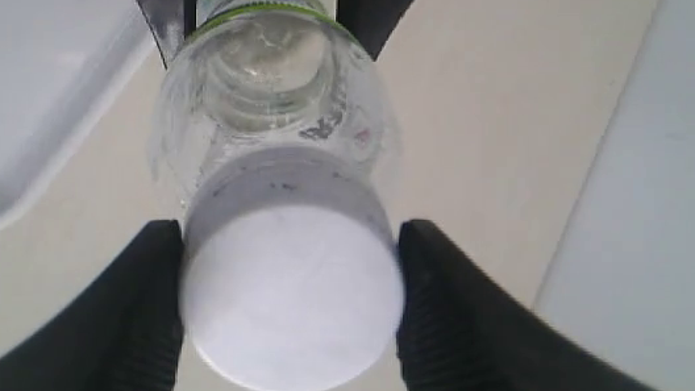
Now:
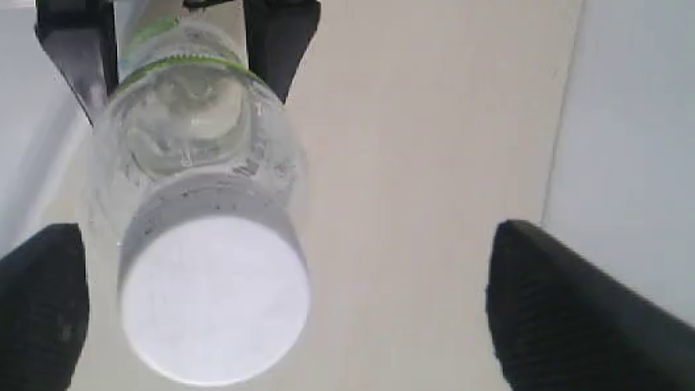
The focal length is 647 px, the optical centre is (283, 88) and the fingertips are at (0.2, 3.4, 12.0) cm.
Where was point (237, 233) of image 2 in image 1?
[331, 230]
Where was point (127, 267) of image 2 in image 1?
[198, 242]
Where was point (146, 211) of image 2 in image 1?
[224, 176]
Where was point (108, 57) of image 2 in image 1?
out of view
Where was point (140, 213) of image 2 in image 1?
[216, 176]
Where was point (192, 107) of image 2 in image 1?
[271, 57]
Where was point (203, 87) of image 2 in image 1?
[283, 37]
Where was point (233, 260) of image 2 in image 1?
[316, 262]
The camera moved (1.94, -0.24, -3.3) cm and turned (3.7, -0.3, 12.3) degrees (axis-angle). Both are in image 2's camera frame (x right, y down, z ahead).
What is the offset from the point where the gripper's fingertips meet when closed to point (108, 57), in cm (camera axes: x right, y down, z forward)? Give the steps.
In image 1: out of view, so can't triangulate
Depth by eye ≈ 25.1 cm
Right of the camera = (x - centre x) × depth / focal length = (108 - 283) × 25.1 / 647 = -6.8 cm
Down from the camera = (y - centre y) × depth / focal length = (57 - 88) × 25.1 / 647 = -1.2 cm
From the fingertips = (right, down, depth) - fingertips = (-6.8, -1.2, 25.1) - (0.2, 3.4, 12.0) = (-7.0, -4.6, 13.1) cm
Between the fingers? no
